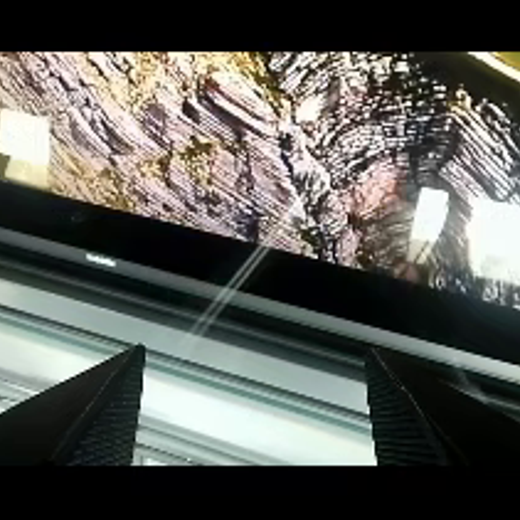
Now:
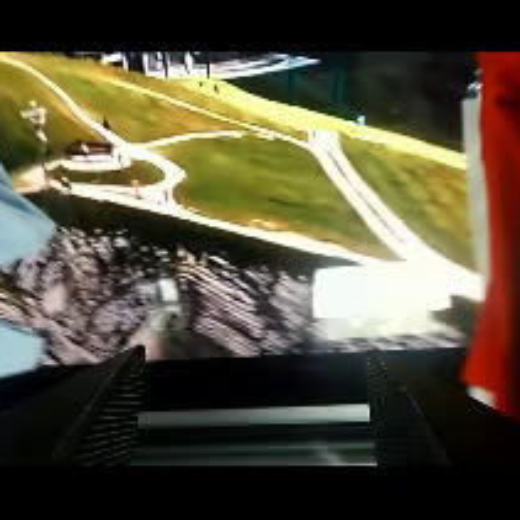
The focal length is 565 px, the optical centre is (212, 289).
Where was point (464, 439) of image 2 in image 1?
on the gripper
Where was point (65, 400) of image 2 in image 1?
on the gripper
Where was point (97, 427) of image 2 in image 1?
on the gripper
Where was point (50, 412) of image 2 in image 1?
on the gripper
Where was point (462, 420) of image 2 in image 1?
on the gripper
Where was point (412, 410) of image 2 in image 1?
on the gripper
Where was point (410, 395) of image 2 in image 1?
on the gripper
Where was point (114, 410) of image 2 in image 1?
on the gripper
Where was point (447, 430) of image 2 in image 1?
on the gripper
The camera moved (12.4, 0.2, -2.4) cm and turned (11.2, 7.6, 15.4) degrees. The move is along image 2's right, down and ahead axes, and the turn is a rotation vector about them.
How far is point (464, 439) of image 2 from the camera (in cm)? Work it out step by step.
In image 1: it moves with the camera, so can't triangulate
Depth ≈ 12.1 cm
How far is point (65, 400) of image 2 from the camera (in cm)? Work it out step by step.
In image 1: it moves with the camera, so can't triangulate
Depth ≈ 13.3 cm
